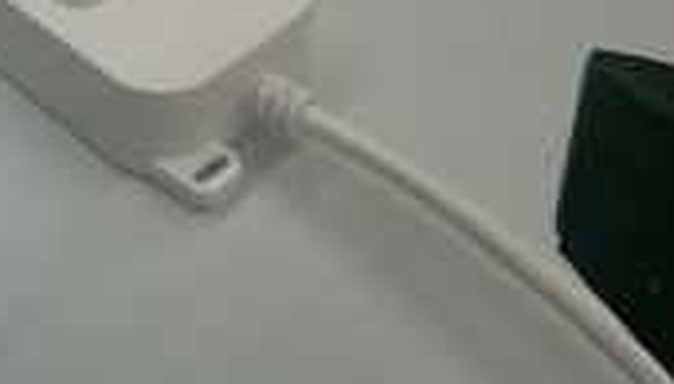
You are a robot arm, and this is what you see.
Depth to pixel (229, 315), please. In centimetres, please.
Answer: About 19.4 cm from the camera.
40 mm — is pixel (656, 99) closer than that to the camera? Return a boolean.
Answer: false
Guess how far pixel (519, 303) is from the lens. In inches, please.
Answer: Approximately 8.3 in.
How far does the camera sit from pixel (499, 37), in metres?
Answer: 0.269 m or so.
